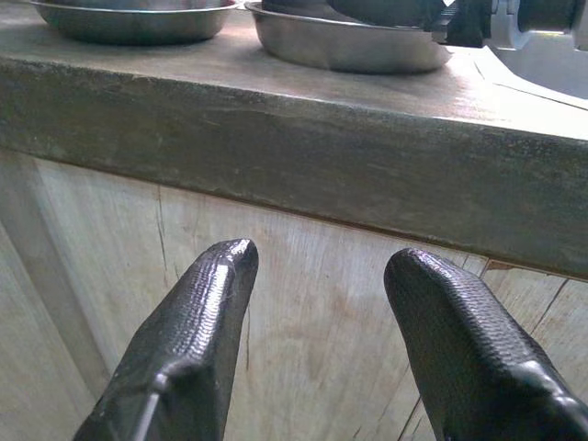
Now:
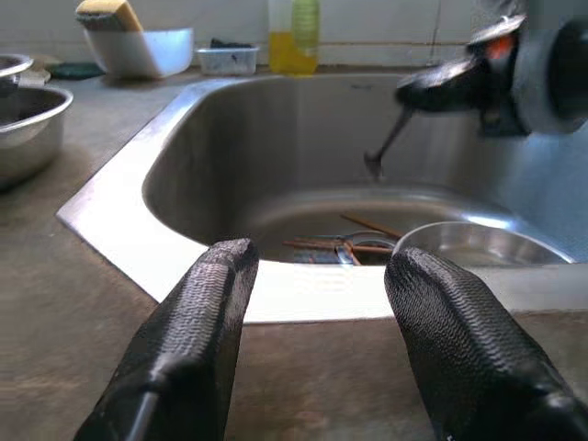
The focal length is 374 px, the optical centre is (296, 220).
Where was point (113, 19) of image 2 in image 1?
out of view
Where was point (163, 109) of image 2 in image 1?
hidden
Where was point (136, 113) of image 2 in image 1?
hidden
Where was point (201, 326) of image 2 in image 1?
on the gripper
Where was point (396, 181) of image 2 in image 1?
out of view
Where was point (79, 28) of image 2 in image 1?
out of view
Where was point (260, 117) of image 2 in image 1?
hidden
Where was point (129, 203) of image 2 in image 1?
[527, 83]
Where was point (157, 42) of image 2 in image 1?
out of view
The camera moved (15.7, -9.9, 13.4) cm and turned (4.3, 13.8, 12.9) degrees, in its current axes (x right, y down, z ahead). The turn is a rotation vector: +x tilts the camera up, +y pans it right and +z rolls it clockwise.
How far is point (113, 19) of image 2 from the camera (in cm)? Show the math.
In image 1: out of view, so can't triangulate
Estimated depth ≈ 41.7 cm
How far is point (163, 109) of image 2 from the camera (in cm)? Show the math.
In image 1: hidden, so can't triangulate
Estimated depth ≈ 34.9 cm
